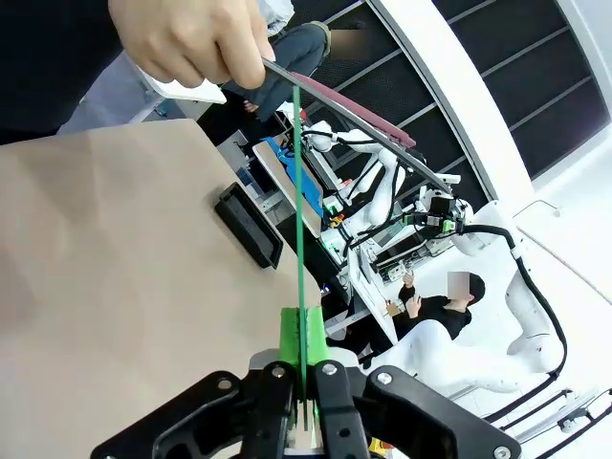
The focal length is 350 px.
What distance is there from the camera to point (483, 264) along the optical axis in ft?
13.007

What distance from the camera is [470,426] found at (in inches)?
3.02

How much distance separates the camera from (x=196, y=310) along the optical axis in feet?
1.500

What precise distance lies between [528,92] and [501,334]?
337.4 cm

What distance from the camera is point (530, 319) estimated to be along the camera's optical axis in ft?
2.562

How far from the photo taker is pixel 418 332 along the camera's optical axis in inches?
33.28

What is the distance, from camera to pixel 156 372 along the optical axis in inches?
13.01

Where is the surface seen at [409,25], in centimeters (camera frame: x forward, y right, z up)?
(369.4, 131.6, 264.5)

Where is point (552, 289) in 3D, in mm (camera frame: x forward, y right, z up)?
(2775, 2422, -536)

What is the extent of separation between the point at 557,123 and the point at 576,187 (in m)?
1.099

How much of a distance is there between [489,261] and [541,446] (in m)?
2.597

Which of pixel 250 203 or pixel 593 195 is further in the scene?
pixel 593 195

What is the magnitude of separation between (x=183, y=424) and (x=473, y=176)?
515.8 cm

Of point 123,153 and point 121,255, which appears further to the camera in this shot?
point 123,153

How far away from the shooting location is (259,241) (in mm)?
759

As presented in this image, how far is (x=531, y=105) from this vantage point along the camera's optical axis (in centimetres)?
397.4

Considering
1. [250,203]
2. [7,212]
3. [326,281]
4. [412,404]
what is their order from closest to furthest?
1. [412,404]
2. [7,212]
3. [250,203]
4. [326,281]

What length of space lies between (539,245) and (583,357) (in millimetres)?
1736

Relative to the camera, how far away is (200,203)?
639mm

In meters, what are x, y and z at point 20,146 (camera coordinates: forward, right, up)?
(0.296, -0.332, 0.102)

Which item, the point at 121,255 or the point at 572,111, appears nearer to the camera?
the point at 121,255

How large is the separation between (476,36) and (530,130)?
1538 millimetres

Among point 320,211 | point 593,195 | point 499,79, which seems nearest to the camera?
point 320,211
